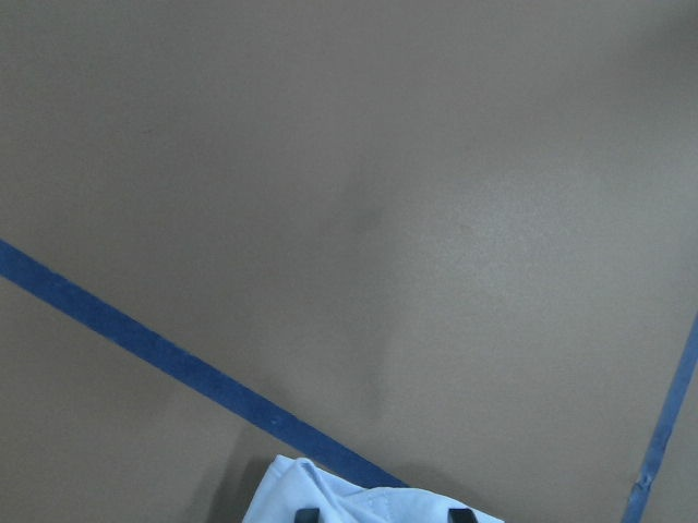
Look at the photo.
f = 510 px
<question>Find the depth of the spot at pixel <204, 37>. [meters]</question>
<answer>0.201</answer>
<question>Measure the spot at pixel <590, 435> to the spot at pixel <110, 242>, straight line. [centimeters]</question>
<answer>21.8</answer>
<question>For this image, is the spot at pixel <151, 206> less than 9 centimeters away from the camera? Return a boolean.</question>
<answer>false</answer>
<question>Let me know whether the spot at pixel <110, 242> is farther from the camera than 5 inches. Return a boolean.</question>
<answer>true</answer>
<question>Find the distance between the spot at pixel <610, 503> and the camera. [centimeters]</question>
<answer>22.9</answer>
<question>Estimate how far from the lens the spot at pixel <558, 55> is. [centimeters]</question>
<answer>25.2</answer>
